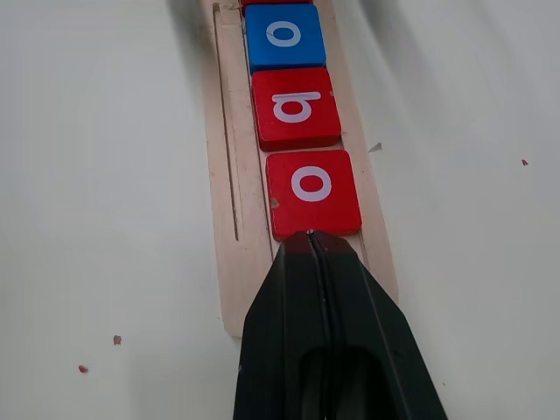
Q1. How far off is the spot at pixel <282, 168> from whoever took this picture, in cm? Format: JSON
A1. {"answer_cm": 11.4}

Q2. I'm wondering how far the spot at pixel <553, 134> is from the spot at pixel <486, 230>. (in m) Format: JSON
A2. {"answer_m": 0.057}

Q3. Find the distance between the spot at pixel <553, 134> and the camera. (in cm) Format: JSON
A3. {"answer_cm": 14.4}

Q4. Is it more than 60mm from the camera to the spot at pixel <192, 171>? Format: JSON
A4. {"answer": true}

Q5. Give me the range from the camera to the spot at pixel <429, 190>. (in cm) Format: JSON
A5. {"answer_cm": 13.1}

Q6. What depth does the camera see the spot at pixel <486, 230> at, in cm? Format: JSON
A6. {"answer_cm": 12.8}

